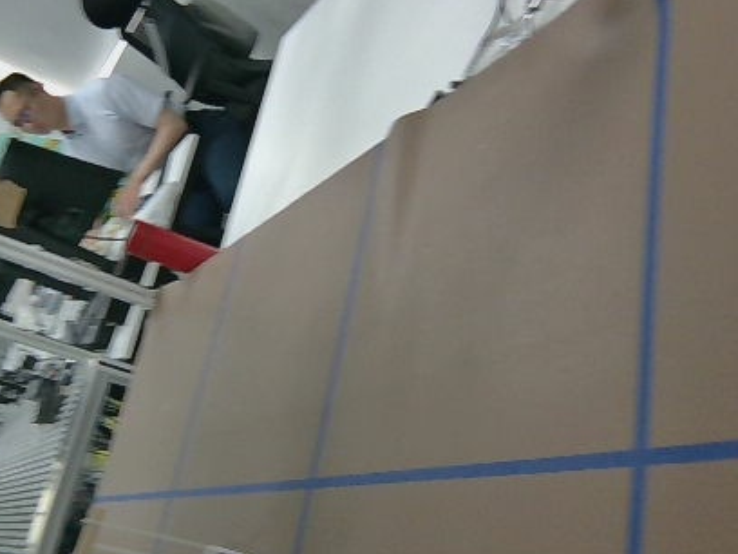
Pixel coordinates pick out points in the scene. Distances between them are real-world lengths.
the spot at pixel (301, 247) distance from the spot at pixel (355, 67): 0.369 metres
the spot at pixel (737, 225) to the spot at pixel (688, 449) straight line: 0.128 metres
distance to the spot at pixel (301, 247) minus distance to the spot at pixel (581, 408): 0.388 metres
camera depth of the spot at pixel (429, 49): 1.008 metres
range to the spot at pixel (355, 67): 1.172 metres
